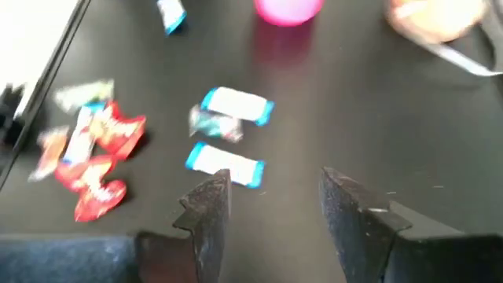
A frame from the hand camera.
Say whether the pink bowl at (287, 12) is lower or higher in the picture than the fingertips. higher
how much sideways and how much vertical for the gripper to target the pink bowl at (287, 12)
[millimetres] 51 millimeters right and 105 millimeters up
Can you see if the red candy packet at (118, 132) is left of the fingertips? yes
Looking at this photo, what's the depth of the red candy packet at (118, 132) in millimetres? roughly 324 millimeters
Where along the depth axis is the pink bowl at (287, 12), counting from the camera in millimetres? roughly 425 millimeters
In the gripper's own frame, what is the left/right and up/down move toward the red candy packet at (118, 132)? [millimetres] 179 millimeters left and 49 millimeters down
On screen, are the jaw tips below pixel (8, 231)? no
